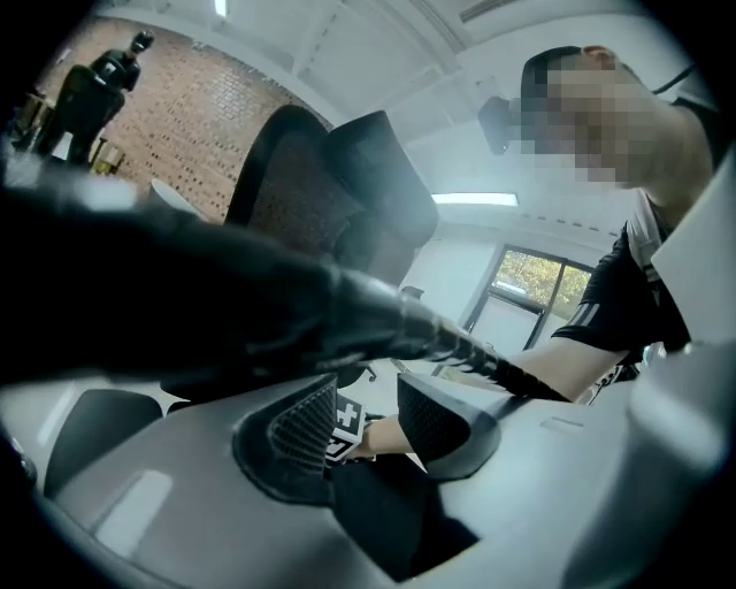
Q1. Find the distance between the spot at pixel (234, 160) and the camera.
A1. 4.6 ft

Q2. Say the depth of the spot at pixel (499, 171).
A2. 5.3 ft

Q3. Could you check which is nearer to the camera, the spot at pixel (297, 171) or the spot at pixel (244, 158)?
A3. the spot at pixel (297, 171)

